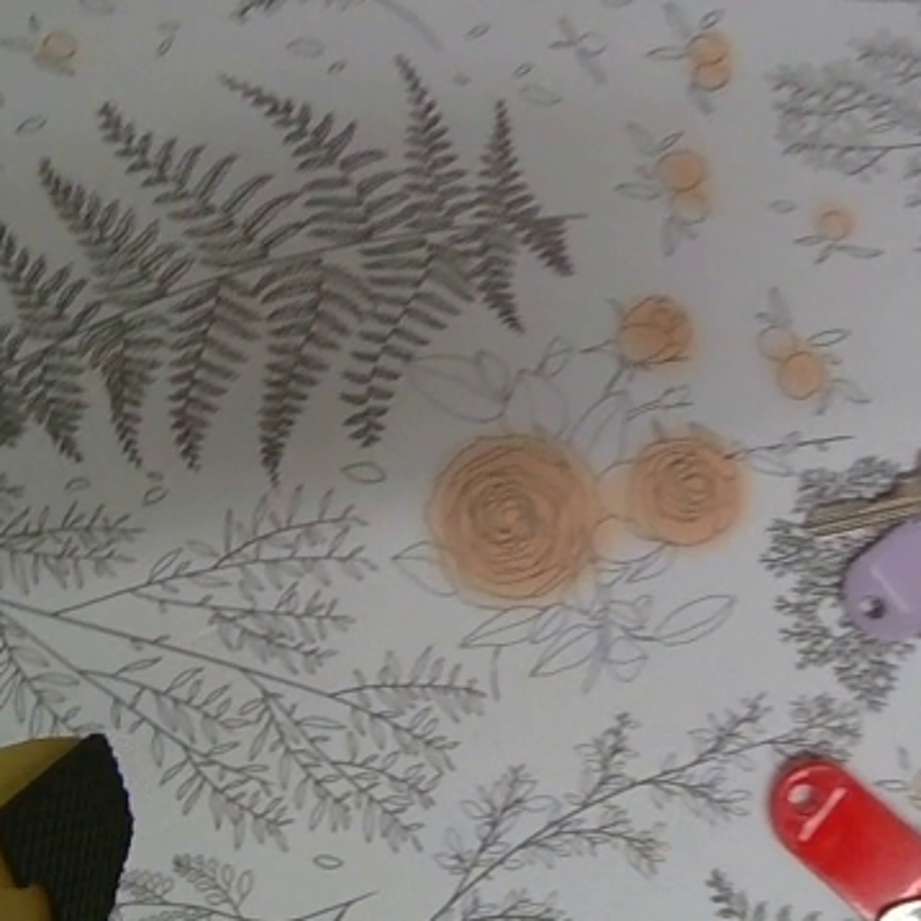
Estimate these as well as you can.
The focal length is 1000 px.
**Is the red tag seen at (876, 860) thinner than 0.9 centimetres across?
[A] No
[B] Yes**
A

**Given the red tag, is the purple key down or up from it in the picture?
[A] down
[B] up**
B

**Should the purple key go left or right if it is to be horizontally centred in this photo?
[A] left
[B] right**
A

